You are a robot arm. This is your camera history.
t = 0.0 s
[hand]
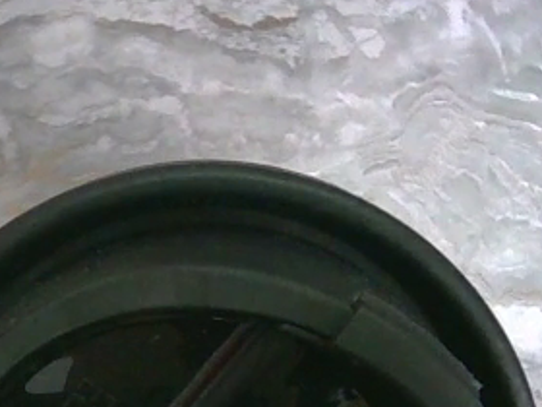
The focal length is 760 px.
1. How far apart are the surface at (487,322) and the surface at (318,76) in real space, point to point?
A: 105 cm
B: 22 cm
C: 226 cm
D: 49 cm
B
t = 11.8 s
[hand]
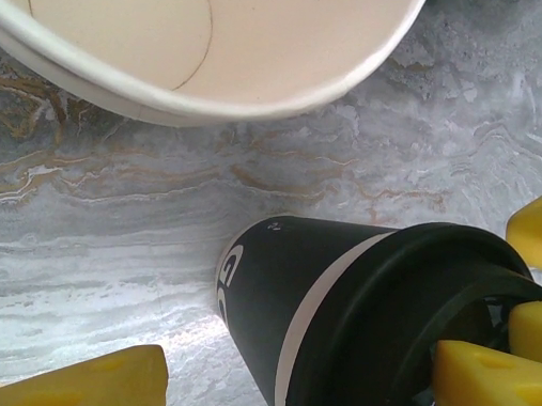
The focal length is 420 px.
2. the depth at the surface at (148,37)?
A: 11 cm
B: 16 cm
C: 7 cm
B
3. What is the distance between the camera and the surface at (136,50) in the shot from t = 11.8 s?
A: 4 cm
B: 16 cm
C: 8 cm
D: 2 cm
B
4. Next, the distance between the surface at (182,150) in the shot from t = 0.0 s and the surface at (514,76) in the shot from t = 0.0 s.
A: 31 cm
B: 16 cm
B
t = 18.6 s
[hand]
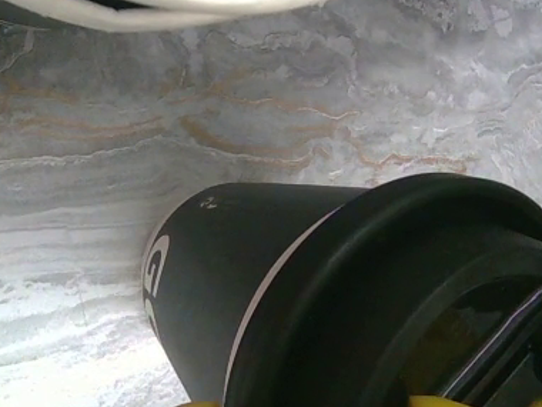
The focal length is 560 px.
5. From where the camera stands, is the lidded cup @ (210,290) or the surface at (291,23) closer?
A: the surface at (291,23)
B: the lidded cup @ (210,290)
B
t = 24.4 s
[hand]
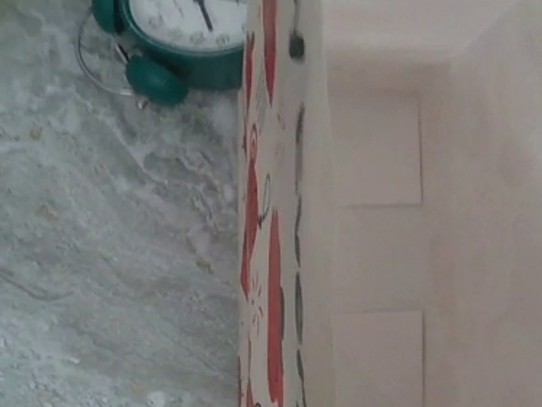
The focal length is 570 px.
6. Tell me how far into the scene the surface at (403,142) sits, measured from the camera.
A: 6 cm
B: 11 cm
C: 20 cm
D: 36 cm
D
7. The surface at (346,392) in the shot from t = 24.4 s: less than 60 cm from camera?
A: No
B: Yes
B
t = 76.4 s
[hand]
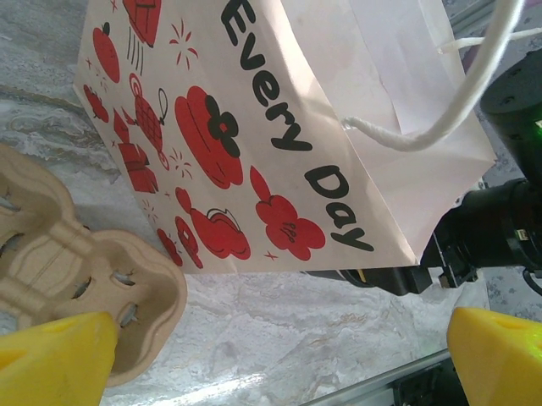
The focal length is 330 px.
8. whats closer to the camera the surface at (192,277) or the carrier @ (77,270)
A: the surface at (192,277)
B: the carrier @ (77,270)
B
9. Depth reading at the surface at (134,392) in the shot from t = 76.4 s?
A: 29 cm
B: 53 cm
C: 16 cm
A
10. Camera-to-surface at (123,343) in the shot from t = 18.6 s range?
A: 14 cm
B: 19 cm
B
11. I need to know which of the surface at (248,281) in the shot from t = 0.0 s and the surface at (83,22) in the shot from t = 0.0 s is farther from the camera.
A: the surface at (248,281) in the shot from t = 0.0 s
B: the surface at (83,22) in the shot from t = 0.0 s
B
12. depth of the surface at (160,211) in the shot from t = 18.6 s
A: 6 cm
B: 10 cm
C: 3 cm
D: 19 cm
D
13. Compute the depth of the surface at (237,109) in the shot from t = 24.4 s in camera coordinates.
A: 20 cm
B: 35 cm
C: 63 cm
B
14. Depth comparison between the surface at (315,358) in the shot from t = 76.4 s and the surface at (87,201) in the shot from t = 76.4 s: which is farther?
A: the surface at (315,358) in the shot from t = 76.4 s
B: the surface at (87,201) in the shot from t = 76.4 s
A
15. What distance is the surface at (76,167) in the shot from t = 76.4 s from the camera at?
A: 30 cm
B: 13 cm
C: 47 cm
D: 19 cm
A
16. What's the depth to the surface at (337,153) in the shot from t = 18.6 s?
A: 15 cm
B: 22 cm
B
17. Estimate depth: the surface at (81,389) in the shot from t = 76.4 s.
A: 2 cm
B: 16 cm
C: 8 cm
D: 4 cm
C
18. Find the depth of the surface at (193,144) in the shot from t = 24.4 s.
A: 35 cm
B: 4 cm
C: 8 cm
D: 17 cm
A
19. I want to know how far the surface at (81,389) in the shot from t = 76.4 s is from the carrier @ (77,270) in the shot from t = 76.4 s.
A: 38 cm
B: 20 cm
B
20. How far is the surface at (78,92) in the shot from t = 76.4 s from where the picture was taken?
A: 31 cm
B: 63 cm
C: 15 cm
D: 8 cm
A
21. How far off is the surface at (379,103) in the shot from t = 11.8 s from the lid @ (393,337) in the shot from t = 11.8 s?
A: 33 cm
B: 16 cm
B
